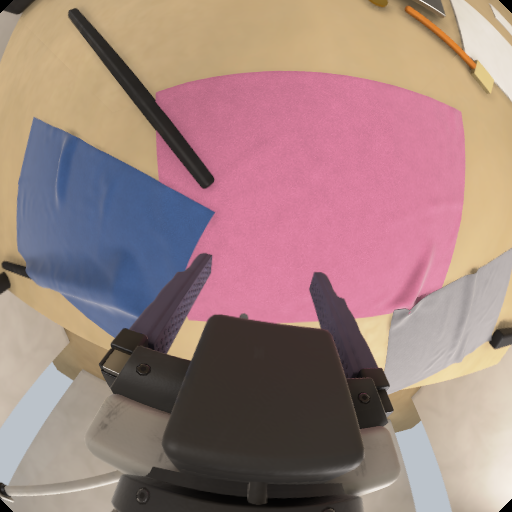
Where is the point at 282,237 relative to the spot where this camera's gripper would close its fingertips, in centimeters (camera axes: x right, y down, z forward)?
(3.1, -3.8, 11.8)

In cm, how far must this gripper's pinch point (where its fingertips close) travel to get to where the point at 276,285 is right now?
15.2

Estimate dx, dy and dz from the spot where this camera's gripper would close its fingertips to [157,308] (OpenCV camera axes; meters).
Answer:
(-0.052, 0.012, -0.077)

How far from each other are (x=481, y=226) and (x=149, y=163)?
602 mm

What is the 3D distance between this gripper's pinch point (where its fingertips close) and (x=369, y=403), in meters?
0.128

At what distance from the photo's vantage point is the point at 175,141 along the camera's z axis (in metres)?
0.238

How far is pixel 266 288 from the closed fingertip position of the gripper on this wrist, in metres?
0.154

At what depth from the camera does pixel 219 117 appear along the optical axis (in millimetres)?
233

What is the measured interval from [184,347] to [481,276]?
67.0 centimetres

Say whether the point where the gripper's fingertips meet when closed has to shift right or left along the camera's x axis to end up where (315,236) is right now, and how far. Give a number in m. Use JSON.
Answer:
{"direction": "right", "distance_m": 0.077}

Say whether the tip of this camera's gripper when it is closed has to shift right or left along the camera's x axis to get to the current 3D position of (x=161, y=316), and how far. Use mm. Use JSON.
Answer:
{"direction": "left", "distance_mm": 48}

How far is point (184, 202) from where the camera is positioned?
276 millimetres

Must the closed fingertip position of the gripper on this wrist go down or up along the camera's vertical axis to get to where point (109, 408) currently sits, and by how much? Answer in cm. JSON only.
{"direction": "down", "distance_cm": 2.5}

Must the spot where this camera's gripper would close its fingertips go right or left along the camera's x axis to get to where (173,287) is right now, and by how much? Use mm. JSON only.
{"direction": "left", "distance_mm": 50}

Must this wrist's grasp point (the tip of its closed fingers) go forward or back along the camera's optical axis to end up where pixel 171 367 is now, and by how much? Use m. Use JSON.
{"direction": "back", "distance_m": 0.115}

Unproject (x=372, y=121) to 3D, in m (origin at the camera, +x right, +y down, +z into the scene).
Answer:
(0.157, -0.182, 0.217)

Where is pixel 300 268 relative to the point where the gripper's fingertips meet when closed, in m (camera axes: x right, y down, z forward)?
(0.059, 0.005, 0.134)

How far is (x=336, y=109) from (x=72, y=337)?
268.4cm

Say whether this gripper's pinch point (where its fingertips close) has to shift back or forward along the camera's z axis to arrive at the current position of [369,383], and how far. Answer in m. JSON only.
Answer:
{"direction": "back", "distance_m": 0.113}

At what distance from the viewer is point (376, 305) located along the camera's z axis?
0.317 m
